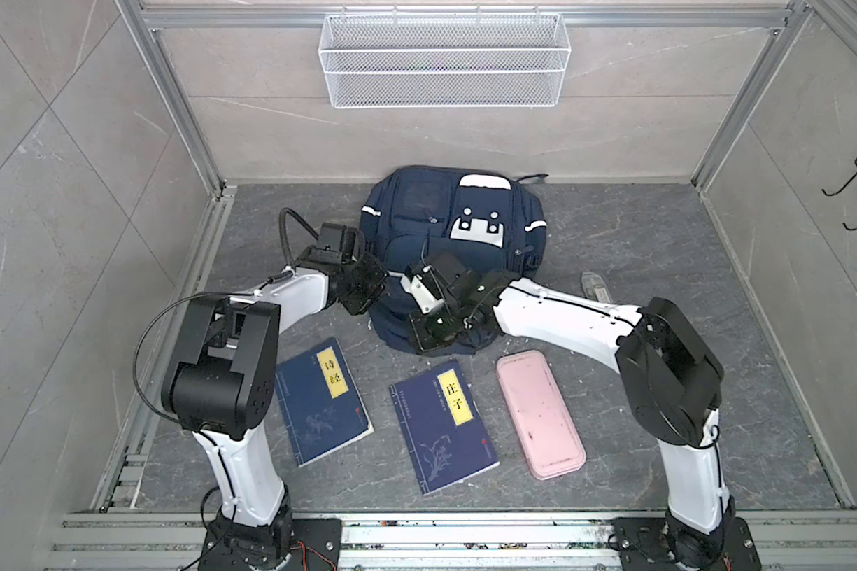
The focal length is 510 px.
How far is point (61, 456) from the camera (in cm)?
77.3
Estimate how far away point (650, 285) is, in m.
1.051
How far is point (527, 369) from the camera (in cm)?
90.2
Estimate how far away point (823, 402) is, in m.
0.912
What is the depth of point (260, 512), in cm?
62.0
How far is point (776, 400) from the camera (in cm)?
89.9
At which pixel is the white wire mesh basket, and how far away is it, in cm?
(448, 66), 90.1 cm
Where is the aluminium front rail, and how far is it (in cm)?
(336, 560), 73.8 cm
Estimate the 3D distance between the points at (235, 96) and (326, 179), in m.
0.281
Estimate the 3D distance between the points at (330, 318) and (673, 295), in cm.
69.2
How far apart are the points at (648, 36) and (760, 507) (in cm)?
83.5
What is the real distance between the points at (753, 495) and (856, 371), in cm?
26.6
